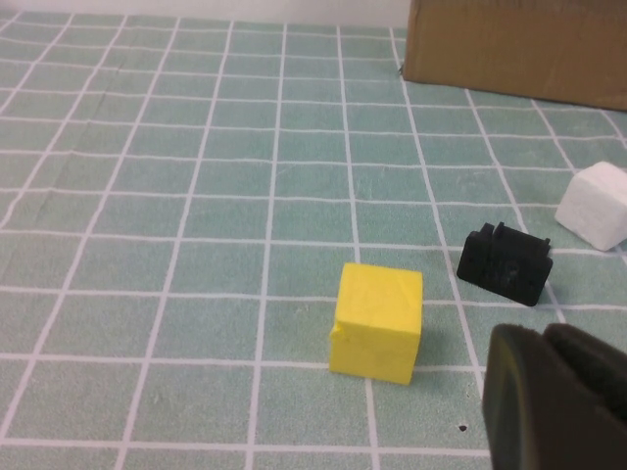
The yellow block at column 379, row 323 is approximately 3cm in width.
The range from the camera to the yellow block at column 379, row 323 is 24cm.
